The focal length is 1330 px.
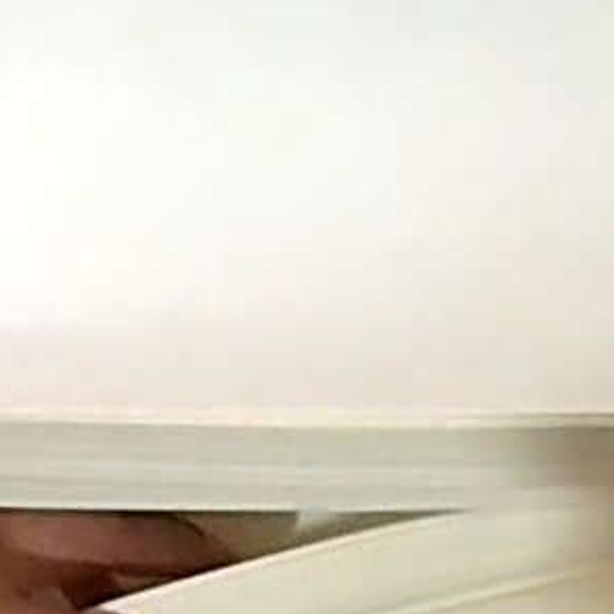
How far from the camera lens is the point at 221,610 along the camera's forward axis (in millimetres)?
339

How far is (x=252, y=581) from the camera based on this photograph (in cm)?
33.3

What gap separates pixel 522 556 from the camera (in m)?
0.323

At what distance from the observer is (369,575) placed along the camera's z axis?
0.329 metres

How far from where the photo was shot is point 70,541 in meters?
0.352

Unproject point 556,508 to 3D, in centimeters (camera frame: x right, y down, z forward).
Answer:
(5.8, 4.6, 30.9)

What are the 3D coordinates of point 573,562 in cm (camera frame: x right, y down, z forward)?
(6.5, 6.2, 32.6)

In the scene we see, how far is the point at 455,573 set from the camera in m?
0.329

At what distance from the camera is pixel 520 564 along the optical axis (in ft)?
1.068

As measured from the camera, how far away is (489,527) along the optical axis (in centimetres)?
31.5

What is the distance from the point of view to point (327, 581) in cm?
33.2
